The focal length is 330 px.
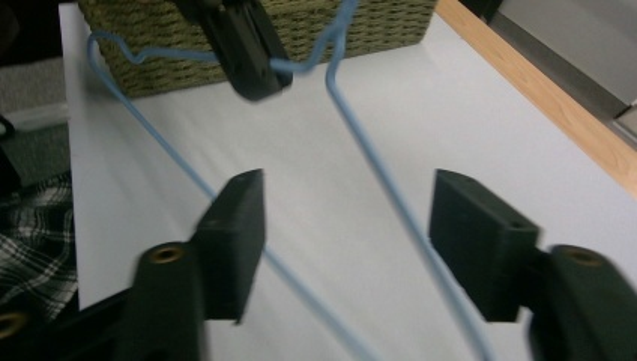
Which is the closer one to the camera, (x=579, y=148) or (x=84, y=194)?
(x=84, y=194)

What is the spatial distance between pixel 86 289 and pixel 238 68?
20.3 cm

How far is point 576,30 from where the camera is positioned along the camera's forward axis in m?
1.444

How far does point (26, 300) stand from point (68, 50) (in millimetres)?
263

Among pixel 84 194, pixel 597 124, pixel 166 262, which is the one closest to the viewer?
pixel 166 262

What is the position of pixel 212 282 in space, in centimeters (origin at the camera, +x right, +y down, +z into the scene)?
(-2.4, 2.3, 7.4)

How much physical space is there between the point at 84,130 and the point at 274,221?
0.204m

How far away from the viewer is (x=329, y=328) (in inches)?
9.28

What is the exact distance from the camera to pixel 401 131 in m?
0.348

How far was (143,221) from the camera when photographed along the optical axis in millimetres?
265

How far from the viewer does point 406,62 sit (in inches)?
16.23

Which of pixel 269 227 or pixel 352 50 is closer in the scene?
pixel 269 227

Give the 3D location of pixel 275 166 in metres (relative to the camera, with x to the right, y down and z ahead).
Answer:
(-0.039, -0.014, 0.308)

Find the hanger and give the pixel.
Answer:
(376, 166)

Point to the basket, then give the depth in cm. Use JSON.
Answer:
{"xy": [368, 26], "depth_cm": 38.2}

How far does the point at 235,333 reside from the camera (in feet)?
0.749

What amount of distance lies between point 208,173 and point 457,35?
15.49 inches

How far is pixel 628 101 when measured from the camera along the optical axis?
1.295 meters

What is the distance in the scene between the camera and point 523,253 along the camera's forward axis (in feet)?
0.237
